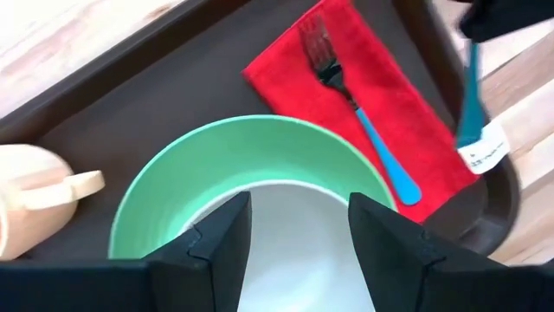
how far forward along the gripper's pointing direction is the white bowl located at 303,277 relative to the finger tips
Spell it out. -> Twelve centimetres
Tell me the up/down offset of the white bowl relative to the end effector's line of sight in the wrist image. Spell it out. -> Fifteen centimetres down
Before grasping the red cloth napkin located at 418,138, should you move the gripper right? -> Yes
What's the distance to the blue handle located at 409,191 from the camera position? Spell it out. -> Twenty-eight centimetres
